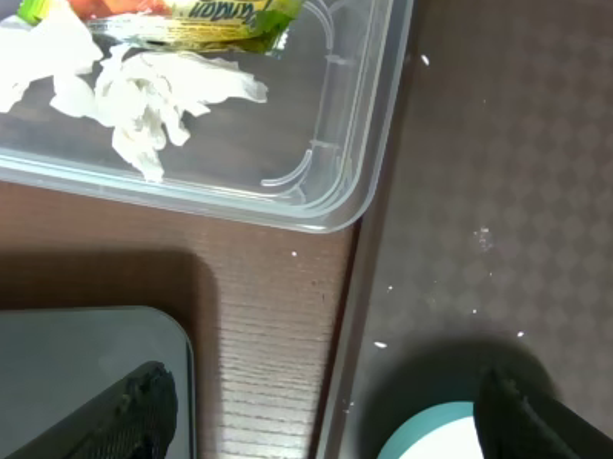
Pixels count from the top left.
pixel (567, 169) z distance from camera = 27.9 cm
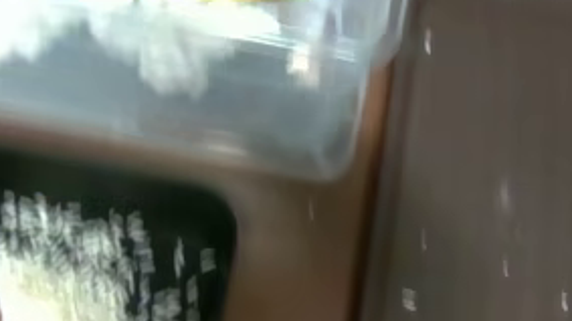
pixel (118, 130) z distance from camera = 34.5 cm
